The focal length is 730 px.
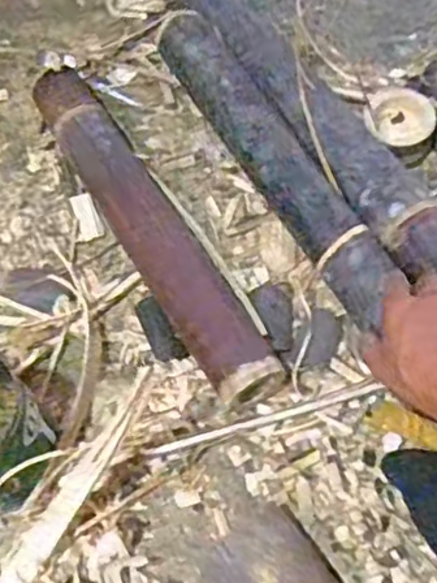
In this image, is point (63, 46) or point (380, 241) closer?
point (380, 241)

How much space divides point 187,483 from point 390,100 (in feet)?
1.457

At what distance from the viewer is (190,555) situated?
59.4 centimetres

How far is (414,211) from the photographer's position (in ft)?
2.117

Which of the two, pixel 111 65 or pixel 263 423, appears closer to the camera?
pixel 263 423

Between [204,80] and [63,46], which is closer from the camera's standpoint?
[204,80]

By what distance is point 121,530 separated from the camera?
59.3cm

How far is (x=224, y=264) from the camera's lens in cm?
71.2

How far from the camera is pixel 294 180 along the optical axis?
69.5 cm

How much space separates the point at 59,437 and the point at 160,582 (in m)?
0.144

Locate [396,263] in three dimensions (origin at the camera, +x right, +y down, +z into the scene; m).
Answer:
(0.161, -0.025, 0.674)

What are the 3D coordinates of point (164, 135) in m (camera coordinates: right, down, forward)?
(-0.058, -0.165, 0.790)

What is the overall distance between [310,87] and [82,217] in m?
0.258

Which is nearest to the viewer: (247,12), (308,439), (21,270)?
(308,439)

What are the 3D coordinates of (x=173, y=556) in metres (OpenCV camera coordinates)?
(-0.037, 0.218, 0.592)

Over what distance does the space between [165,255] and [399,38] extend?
41.1 cm

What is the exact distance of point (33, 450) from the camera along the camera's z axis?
58.1cm

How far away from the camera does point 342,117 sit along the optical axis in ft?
2.383

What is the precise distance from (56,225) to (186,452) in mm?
269

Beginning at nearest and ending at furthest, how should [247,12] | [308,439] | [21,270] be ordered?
[308,439]
[21,270]
[247,12]

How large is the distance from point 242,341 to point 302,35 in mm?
392

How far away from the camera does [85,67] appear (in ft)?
2.744

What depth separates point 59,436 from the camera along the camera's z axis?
1.988ft
